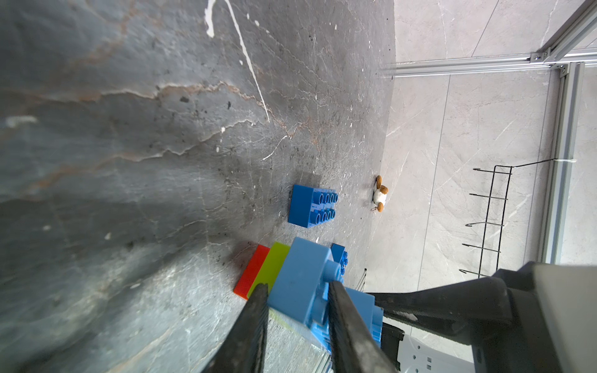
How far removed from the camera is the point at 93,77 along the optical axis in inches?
2.39

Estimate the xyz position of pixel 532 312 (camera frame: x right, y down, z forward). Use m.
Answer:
(0.109, 0.058, 0.096)

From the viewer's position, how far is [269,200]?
5.88 inches

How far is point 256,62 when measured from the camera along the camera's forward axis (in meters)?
0.119

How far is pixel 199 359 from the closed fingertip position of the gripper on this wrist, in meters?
0.069

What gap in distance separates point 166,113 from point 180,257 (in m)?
0.058

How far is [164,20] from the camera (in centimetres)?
7.5

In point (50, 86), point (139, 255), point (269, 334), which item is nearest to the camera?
point (50, 86)

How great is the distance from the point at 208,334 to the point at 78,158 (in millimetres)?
103

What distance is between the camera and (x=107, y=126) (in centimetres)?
6.5

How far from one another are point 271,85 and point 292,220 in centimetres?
10.0

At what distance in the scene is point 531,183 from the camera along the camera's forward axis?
613 millimetres

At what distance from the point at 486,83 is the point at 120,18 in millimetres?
936

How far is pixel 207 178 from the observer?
0.101m

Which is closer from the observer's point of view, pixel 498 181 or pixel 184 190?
pixel 184 190

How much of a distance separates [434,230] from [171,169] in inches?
32.69

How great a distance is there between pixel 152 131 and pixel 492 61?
0.938m

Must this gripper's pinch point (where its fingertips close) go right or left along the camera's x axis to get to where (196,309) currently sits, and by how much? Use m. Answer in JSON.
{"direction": "left", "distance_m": 0.051}

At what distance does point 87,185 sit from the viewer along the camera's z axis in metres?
0.063

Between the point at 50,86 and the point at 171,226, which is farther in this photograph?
the point at 171,226

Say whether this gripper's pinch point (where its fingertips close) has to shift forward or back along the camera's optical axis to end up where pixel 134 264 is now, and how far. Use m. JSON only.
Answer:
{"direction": "back", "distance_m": 0.018}

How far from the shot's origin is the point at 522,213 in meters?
0.616

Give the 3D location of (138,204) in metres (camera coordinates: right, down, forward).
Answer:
(-0.058, 0.009, 0.076)

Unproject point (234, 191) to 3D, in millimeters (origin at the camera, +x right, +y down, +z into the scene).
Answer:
(-35, 7, 118)

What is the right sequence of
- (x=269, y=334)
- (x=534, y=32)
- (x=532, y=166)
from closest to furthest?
(x=269, y=334)
(x=534, y=32)
(x=532, y=166)

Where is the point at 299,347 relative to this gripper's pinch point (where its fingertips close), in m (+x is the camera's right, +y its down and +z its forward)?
(0.003, 0.138, 0.153)

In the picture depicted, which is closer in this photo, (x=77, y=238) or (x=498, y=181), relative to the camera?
(x=77, y=238)
